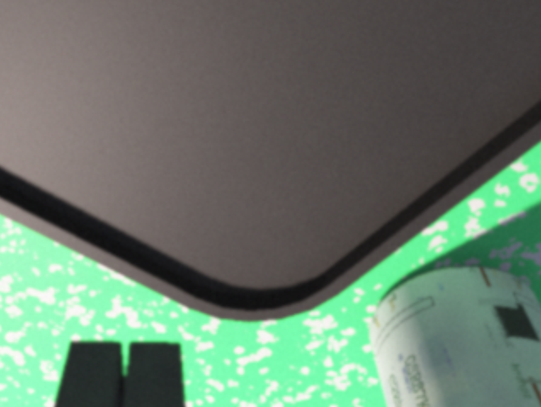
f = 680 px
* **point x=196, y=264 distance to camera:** 26.1 cm
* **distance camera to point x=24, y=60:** 19.7 cm
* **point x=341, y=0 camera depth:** 19.6 cm
